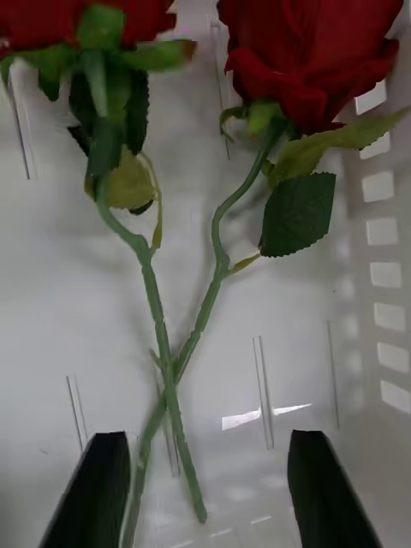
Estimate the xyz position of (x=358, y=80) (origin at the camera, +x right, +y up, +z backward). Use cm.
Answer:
(6.6, 8.1, -13.9)

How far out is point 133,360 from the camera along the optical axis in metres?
0.19

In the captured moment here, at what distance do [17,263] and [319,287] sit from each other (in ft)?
0.56

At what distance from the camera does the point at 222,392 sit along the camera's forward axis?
0.20 m

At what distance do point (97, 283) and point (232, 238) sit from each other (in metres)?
0.08

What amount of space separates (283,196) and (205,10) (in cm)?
11.6

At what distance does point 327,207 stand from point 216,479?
0.17 metres

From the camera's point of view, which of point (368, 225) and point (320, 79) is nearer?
point (320, 79)

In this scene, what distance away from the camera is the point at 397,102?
15.7 centimetres

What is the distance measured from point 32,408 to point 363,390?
0.657 ft

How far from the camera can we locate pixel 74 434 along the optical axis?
183 millimetres

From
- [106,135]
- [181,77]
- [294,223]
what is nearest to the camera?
[106,135]

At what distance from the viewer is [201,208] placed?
18.9 centimetres

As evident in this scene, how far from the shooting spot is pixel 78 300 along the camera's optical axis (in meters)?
0.18

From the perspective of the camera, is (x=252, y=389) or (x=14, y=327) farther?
(x=252, y=389)

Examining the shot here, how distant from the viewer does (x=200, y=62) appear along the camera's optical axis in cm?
18.2

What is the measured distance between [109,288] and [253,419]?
118mm

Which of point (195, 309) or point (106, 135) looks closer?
point (106, 135)

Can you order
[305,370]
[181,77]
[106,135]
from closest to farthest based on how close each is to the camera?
1. [106,135]
2. [181,77]
3. [305,370]

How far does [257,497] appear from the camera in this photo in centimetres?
20.8

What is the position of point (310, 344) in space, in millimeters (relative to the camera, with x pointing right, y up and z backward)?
(68, -43, -210)

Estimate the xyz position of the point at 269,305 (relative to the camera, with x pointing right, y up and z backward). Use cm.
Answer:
(4.1, -1.8, -20.2)

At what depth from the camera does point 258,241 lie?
19.7 centimetres
